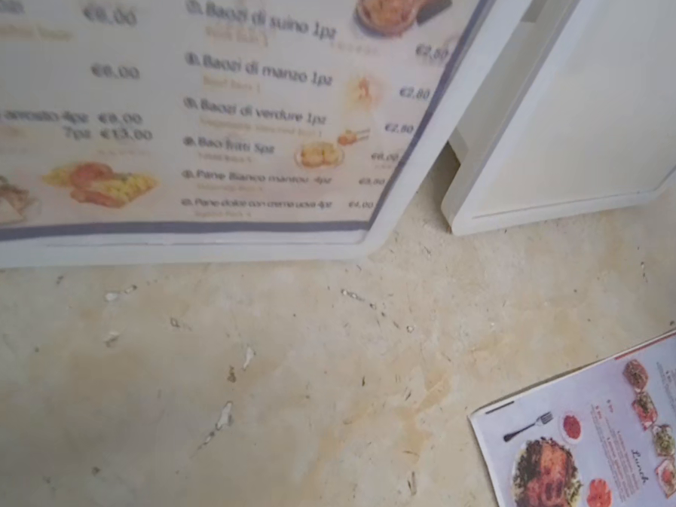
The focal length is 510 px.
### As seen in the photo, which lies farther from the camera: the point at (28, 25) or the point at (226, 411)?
The point at (226, 411) is the more distant one.

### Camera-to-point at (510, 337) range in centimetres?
23.1 centimetres or so.

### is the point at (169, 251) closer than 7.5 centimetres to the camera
No

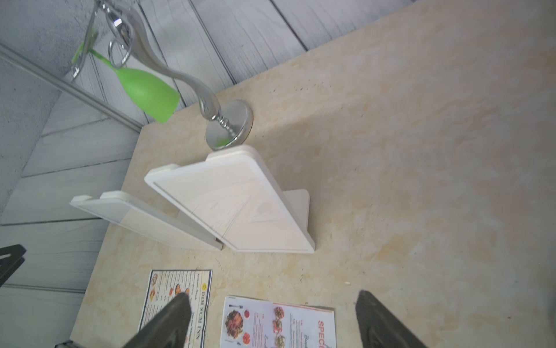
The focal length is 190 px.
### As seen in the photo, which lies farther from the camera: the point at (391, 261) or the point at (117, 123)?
The point at (117, 123) is the more distant one.

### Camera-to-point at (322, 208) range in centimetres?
33.8 centimetres or so.

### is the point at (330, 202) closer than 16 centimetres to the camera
No

